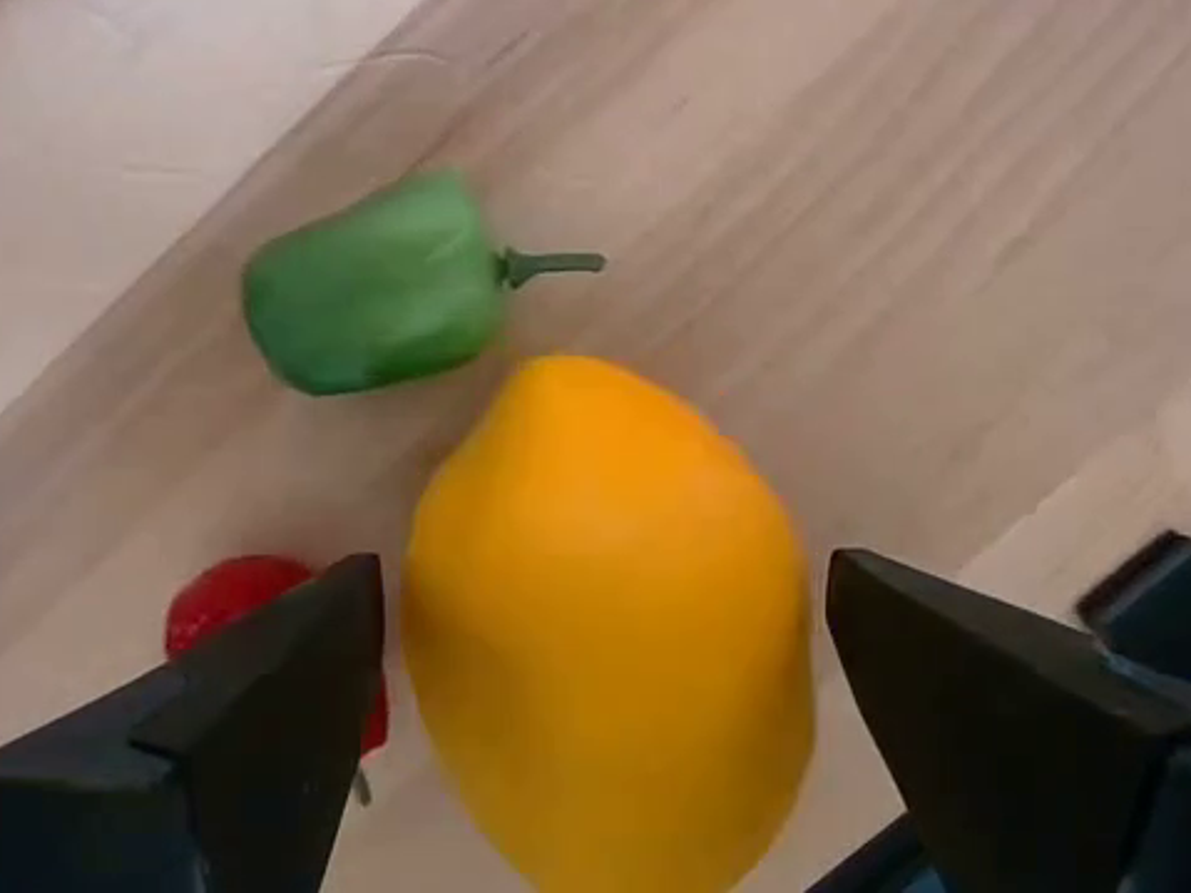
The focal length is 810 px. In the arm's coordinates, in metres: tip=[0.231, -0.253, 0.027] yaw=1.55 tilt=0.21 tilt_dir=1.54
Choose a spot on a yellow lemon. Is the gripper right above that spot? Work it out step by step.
Yellow lemon: pixel (605, 573)
Spot straight below the gripper: (600, 594)
Gap right in the picture ≈ -0.005 m
Gap up in the picture ≈ 0.013 m
Picture right, in the arm's axes = (cos(yaw), sin(yaw)) = (cos(1.55), sin(1.55)) = (0.021, 1.000)
Picture up, in the arm's axes = (-sin(yaw), cos(yaw)) = (-1.000, 0.021)
Move = gap right × picture right + gap up × picture up = -0.005 × (0.021, 1.000) + 0.013 × (-1.000, 0.021) = (-0.013, -0.005) m
Goal = tip + move = (0.231, -0.253) + (-0.013, -0.005) = (0.218, -0.258) m
Distance to move = √((-0.013)² + (-0.005)²) = 0.014 m
Lined up (within 0.02 m)? 0.014 < 0.02, so yes
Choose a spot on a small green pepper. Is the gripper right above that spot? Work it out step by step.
Small green pepper: pixel (379, 284)
Spot straight below the gripper: (600, 594)
Gap right in the picture ≈ -0.027 m
Gap up in the picture ≈ 0.041 m
Picture right, in the arm's axes = (cos(yaw), sin(yaw)) = (cos(1.55), sin(1.55)) = (0.021, 1.000)
Picture up, in the arm's axes = (-sin(yaw), cos(yaw)) = (-1.000, 0.021)
Move = gap right × picture right + gap up × picture up = -0.027 × (0.021, 1.000) + 0.041 × (-1.000, 0.021) = (-0.042, -0.026) m
Goal = tip + move = (0.231, -0.253) + (-0.042, -0.026) = (0.189, -0.279) m
Distance to move = √((-0.042)² + (-0.026)²) = 0.049 m
Lined up (within 0.02 m)? 0.049 ≥ 0.02, so no
